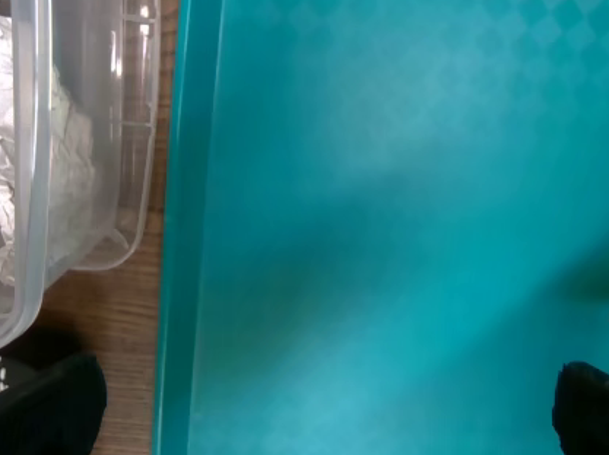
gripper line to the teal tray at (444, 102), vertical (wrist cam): 1.9 cm up
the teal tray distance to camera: 23.0 cm
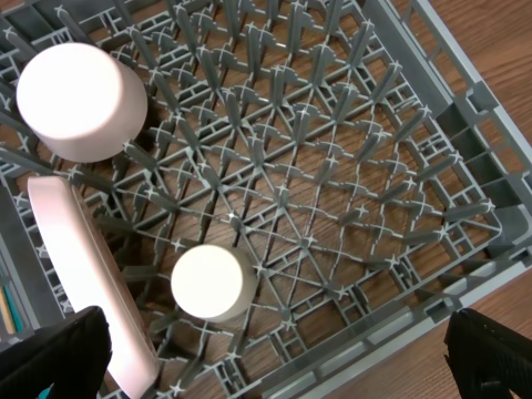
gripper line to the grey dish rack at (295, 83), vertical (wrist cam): 1.8 cm up
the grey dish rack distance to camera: 42.5 cm
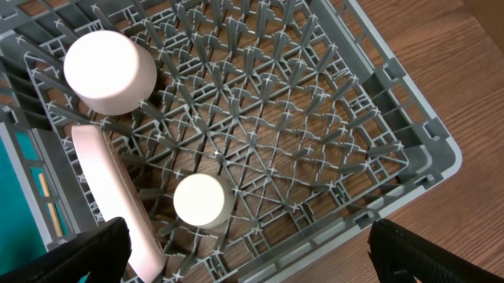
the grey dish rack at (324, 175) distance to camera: 39.7 cm
